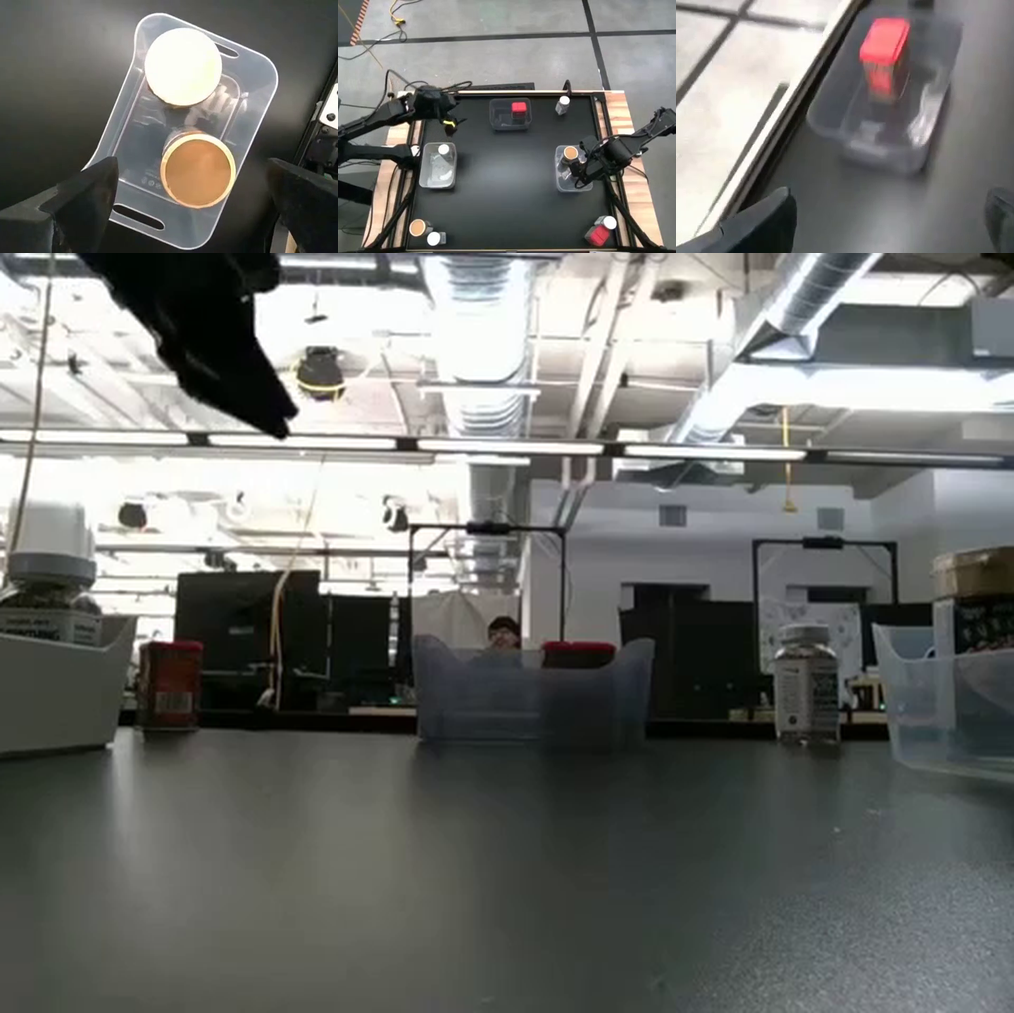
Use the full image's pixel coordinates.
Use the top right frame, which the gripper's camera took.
[request] Is the red spice located at (884, 48) higher or lower than the gripper's aim point in the wrist camera, and by what distance (inches)?
[reply] Should be 1.9 inches up.
[request] Along the gripper's pointing direction, would the red spice located at (884, 48) lie beyond a 30 inches advance? True or false?
[reply] False
